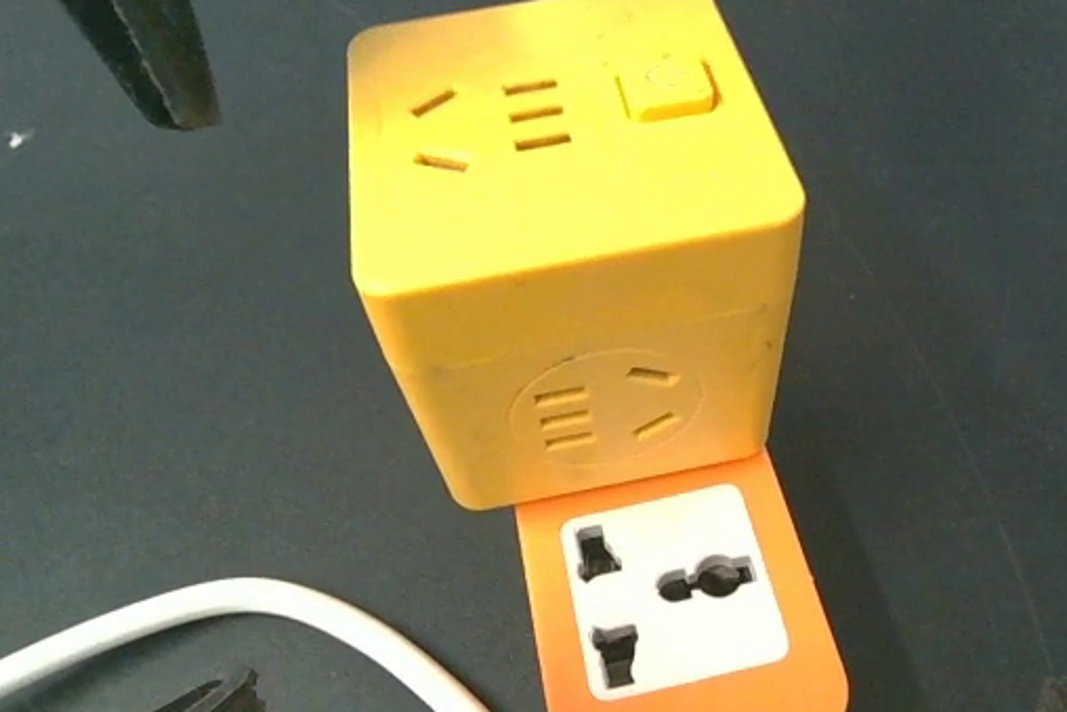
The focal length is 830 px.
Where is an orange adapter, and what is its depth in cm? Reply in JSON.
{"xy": [692, 671], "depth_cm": 13.4}
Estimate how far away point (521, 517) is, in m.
0.152
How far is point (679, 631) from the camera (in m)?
0.138
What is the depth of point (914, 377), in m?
0.198
